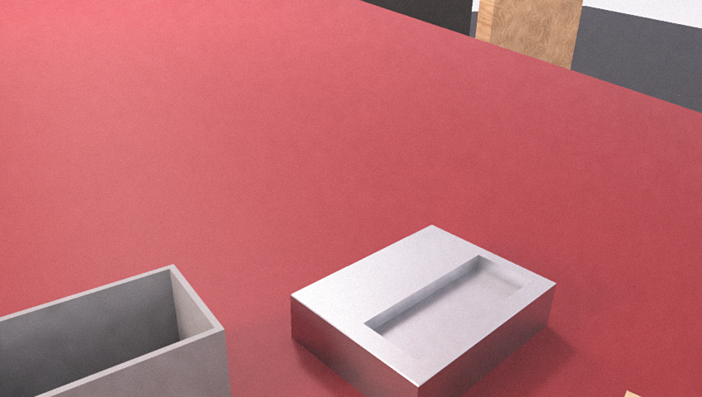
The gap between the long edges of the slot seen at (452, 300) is 3.4 cm.
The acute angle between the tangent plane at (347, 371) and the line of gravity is 0 degrees.
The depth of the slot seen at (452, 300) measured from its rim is 0.8 cm.
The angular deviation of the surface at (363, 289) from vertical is 90 degrees.
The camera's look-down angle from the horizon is 26 degrees.
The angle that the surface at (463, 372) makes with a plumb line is 0 degrees.
